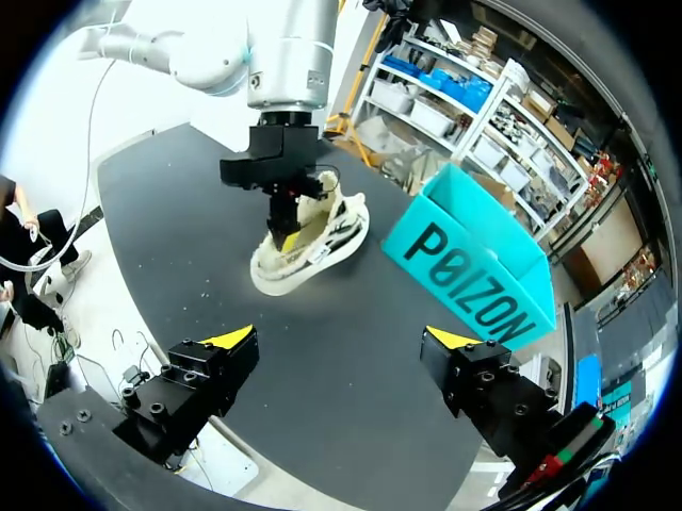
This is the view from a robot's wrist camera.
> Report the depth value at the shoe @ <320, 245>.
Around 33.2 cm.
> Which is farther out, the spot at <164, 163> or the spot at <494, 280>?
The spot at <164, 163>.
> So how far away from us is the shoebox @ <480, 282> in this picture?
Around 34.7 cm.
